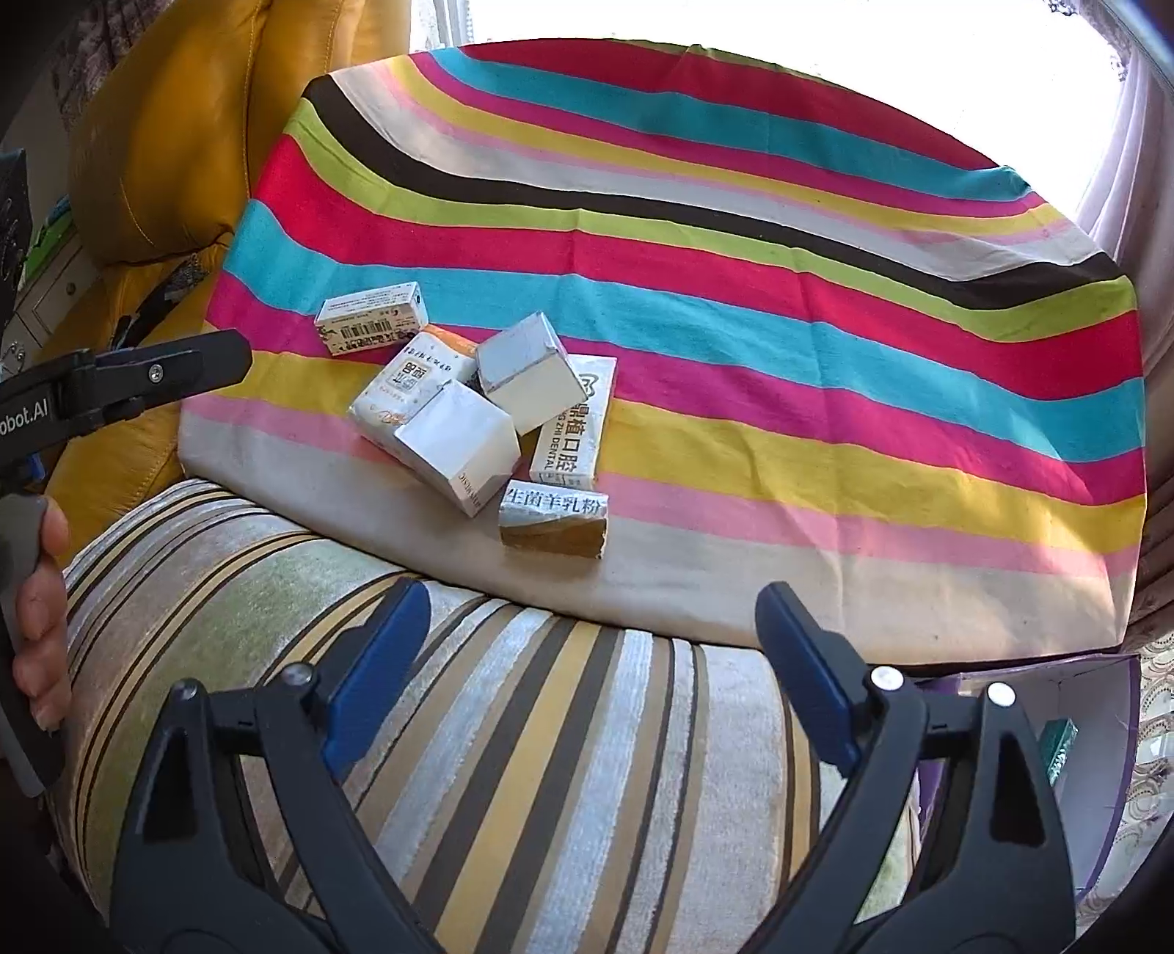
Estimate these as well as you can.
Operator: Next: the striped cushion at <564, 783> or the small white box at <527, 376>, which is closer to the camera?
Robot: The striped cushion
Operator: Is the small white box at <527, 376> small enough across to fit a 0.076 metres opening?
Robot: Yes
